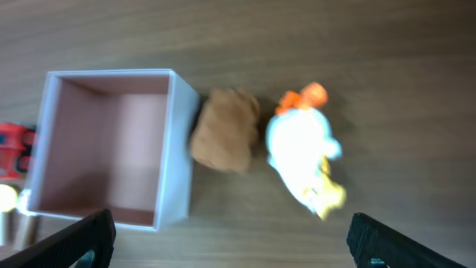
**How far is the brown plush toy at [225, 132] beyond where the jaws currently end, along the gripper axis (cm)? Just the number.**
18.3

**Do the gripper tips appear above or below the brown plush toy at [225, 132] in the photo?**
below

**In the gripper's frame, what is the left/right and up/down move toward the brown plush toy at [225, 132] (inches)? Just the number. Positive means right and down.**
-0.5, 1.8

